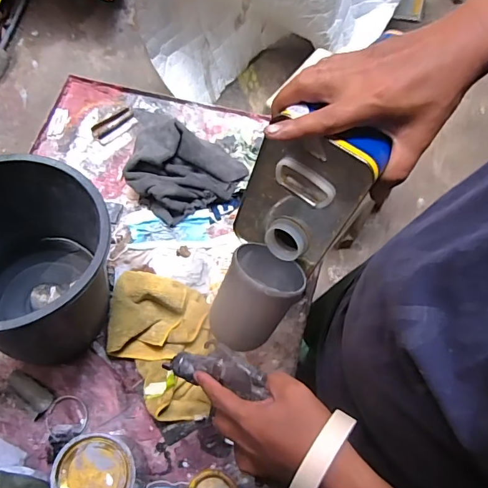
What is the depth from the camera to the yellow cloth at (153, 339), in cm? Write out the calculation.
Edge pixels: (157, 275), (157, 421)
Physical size across the view ≈ 23.9 cm
Size in pixels = 421 - 275 = 146 px
Focal length ≈ 420 px
Depth = focal length * physical size / size in pixels = 420 * 23.9 / 146 = 68.8 cm
